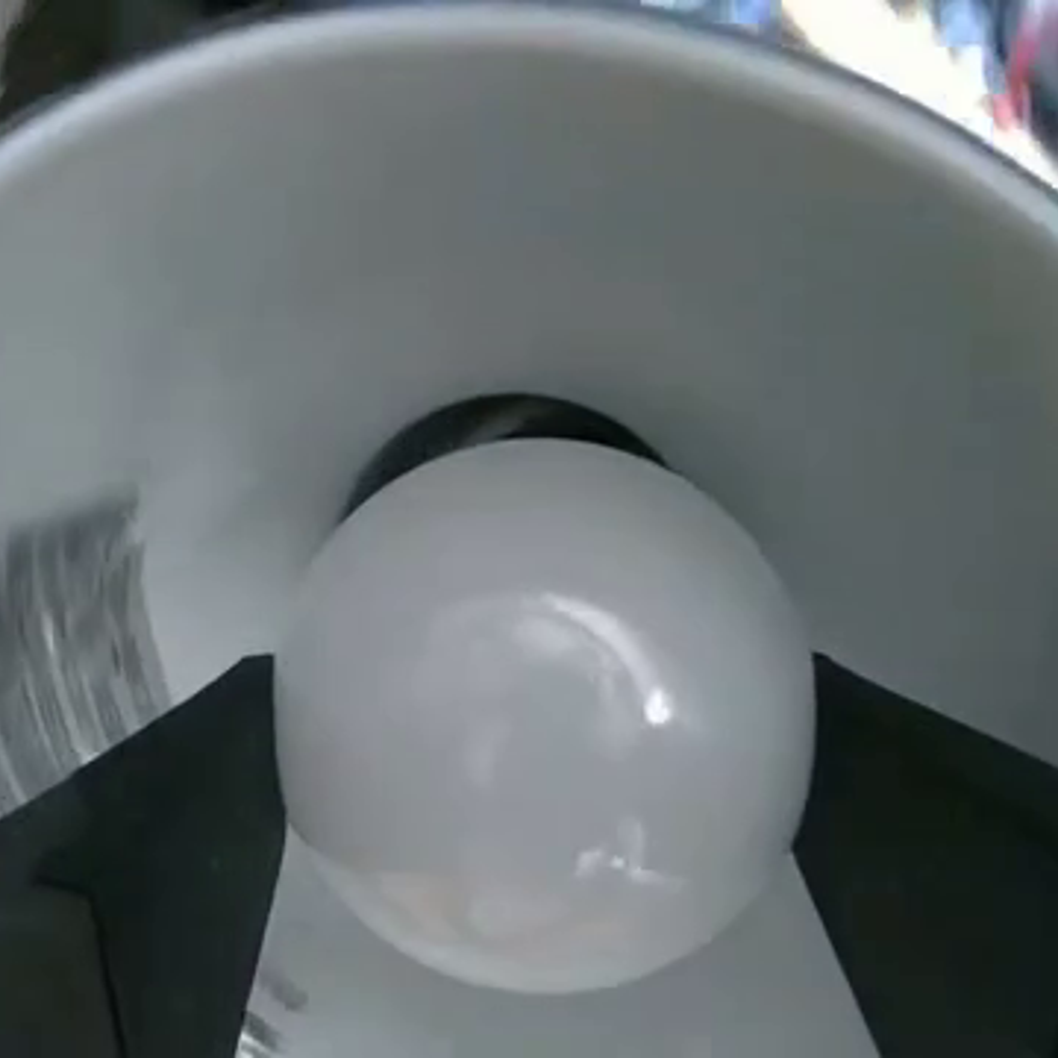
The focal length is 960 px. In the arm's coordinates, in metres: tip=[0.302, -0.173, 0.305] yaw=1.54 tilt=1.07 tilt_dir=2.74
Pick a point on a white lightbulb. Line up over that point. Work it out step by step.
White lightbulb: at (542, 706)
Spot straight below the gripper: (537, 692)
Offset right in the picture ≈ -0.015 m
Offset up in the picture ≈ -0.012 m
Picture right, in the arm's axes = (cos(yaw), sin(yaw)) = (cos(1.54), sin(1.54)) = (0.031, 1.000)
Picture up, in the arm's axes = (-sin(yaw), cos(yaw)) = (-1.000, 0.031)
Move = offset right · picture right + offset up · picture up = -0.015 · (0.031, 1.000) + (-0.012) · (-1.000, 0.031) = (0.012, -0.015) m
Target = tip + move = (0.302, -0.173) + (0.012, -0.015) = (0.314, -0.188) m
Length of the move = √(0.012² + (-0.015)²) = 0.019 m
Lined up already (within 0.02 m)? 0.019 < 0.02, so yes
